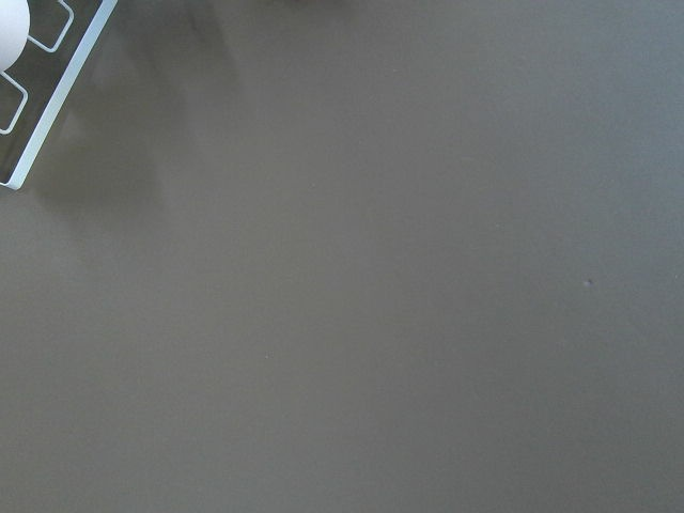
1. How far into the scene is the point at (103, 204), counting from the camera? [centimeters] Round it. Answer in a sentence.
In this image, the depth of the point at (103, 204) is roughly 43 centimeters.
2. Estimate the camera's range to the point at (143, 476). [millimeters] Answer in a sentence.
The point at (143, 476) has a depth from the camera of 389 millimeters.
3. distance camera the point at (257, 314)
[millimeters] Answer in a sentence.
From the viewpoint of this photo, the point at (257, 314) is 401 millimeters away.
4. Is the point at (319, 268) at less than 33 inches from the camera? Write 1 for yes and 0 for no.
1
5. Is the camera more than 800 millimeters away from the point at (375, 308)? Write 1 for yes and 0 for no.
0
